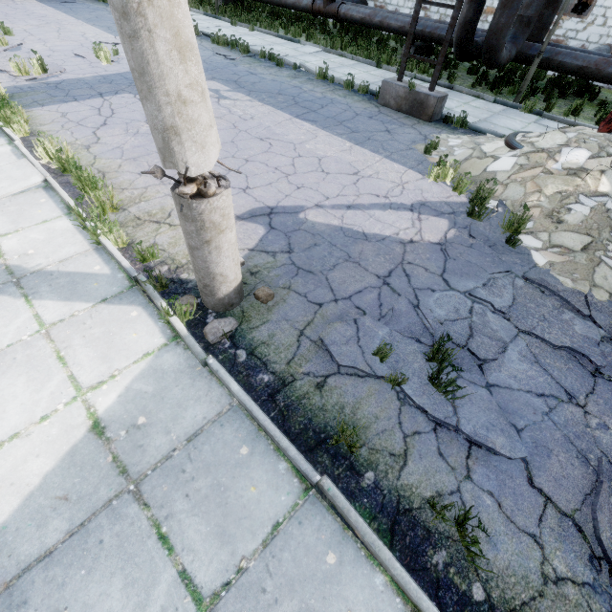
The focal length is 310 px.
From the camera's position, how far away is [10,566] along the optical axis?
6.68 ft

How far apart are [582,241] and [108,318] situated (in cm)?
660

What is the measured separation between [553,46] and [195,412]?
15.8 meters

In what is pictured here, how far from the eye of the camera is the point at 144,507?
7.54 ft

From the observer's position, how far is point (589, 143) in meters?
5.22

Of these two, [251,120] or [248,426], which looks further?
[251,120]

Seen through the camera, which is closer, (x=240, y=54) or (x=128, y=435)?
(x=128, y=435)

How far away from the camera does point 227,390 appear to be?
2.94 meters

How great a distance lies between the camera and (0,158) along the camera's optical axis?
17.8 ft

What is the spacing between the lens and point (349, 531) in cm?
229

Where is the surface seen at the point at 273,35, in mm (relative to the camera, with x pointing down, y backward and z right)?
(-12732, -14422, -1510)

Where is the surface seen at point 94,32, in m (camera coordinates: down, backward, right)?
(-11.07, -12.37, -8.56)

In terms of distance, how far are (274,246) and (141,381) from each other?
243 cm

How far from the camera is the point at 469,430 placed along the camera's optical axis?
2787 millimetres

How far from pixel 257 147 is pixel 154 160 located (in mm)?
2053

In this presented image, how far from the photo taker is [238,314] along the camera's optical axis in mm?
3551

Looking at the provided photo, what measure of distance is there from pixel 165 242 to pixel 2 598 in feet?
11.8

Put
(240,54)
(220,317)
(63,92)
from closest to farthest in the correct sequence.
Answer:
(220,317) < (63,92) < (240,54)

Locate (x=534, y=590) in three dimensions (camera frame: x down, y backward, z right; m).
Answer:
(2.00, -2.15, 1.60)

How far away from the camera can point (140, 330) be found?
331 centimetres

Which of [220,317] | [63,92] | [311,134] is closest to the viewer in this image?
[220,317]

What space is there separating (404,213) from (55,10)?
69.3 feet
